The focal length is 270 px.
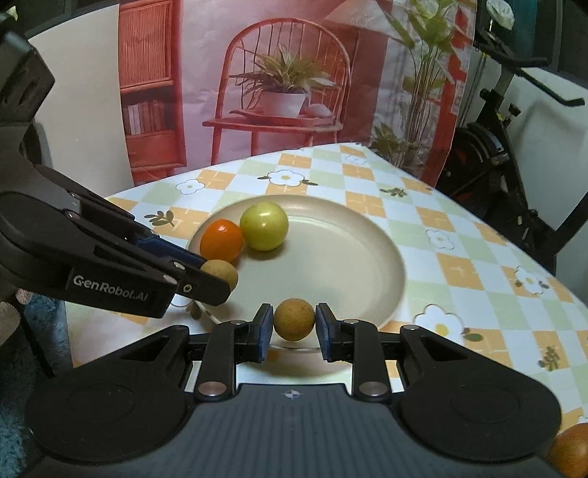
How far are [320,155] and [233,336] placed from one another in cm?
45.6

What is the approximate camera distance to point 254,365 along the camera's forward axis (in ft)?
0.581

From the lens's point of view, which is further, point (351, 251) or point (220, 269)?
point (351, 251)

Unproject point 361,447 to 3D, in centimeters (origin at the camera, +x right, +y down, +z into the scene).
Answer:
(1.3, 3.7, 3.8)

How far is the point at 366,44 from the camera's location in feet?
2.248

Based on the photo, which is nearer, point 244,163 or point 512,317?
point 512,317

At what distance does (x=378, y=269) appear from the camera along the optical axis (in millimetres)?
251

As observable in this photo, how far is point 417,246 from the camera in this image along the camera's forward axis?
11.88 inches

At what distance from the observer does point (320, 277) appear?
243mm

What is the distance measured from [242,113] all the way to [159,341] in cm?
83.1

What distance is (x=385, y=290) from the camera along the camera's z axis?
22.7 centimetres

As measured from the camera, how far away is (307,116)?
2.703 feet

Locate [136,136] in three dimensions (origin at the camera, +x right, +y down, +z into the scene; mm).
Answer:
(-494, -335, 735)

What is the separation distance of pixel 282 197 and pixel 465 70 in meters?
1.017

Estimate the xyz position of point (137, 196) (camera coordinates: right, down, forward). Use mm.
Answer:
(-212, -62, 335)

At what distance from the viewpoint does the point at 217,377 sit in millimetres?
61

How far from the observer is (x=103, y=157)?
0.734m

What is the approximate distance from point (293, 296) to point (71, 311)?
0.206 meters

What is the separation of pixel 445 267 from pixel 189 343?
28.6 cm

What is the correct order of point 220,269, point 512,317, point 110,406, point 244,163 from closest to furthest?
point 110,406 → point 220,269 → point 512,317 → point 244,163

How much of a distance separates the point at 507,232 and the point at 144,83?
4.420 feet

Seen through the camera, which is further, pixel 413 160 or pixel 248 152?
pixel 413 160

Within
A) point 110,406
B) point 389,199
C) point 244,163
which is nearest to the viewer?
point 110,406
